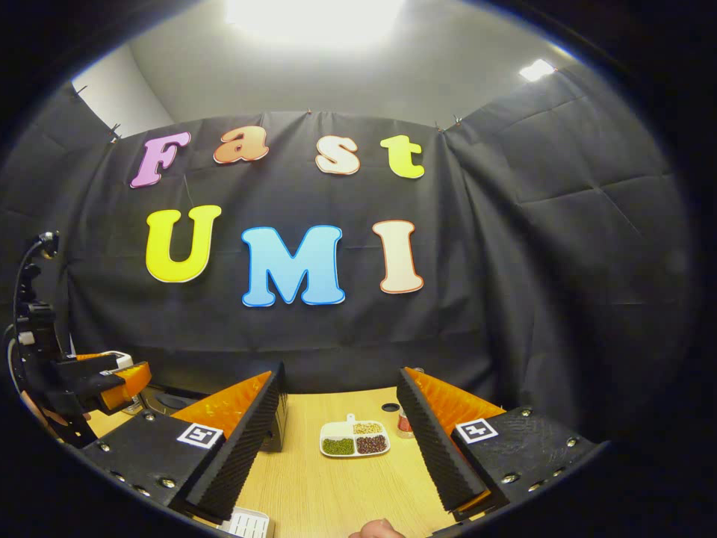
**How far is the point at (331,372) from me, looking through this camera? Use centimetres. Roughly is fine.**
Depth: 72 cm.

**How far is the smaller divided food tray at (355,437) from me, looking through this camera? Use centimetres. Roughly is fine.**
Depth: 41 cm.

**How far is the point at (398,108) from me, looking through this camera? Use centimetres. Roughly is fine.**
Depth: 111 cm.

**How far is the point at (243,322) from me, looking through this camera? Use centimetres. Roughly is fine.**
Depth: 70 cm.

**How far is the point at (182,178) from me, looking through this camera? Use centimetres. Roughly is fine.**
Depth: 71 cm.

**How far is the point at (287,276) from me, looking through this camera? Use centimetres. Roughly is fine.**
Depth: 75 cm.

